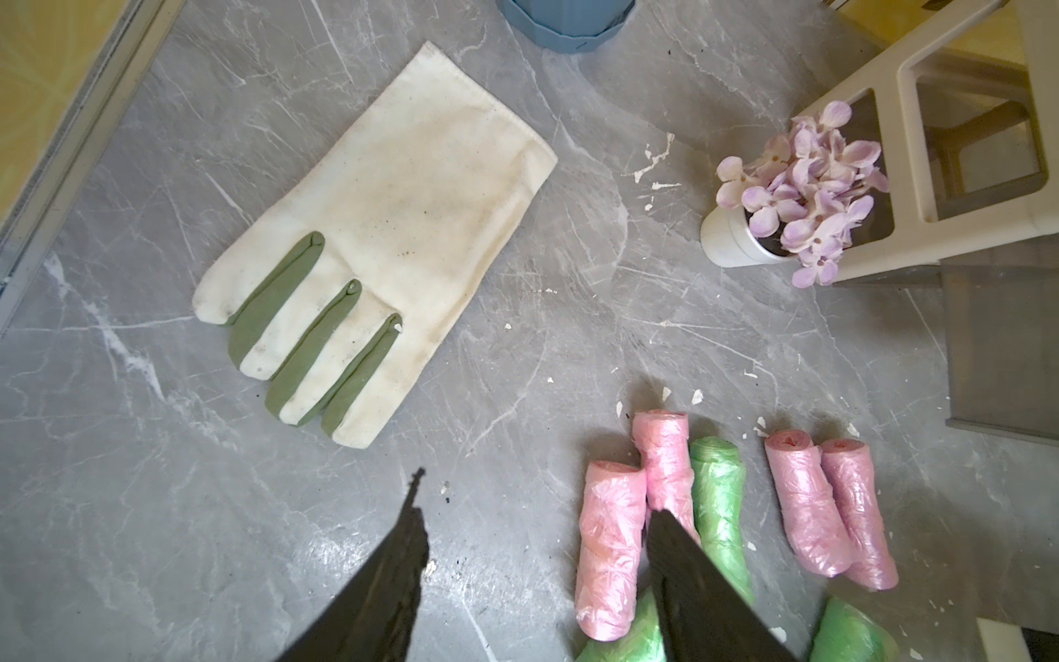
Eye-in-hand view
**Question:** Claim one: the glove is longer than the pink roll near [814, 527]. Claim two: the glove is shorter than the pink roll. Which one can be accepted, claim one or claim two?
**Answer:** claim one

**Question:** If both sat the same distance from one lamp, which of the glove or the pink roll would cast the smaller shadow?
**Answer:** the pink roll

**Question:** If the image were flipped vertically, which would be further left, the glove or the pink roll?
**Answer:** the glove

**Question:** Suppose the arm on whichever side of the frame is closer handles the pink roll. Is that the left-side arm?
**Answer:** no

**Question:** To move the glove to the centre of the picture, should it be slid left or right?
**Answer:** right

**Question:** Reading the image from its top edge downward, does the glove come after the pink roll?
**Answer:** no

